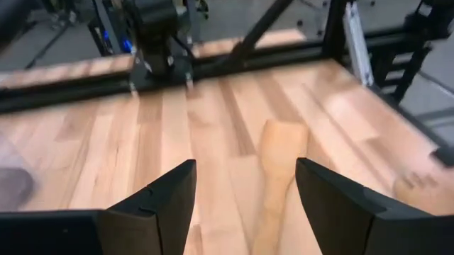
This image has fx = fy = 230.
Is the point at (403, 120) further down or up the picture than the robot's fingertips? The point at (403, 120) is further up in the picture.
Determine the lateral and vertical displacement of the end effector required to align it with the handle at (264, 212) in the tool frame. Roughly 2.9 cm to the right and 11.9 cm down.
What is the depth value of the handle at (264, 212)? Roughly 25.5 cm from the viewpoint.
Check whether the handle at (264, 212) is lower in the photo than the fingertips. Yes.
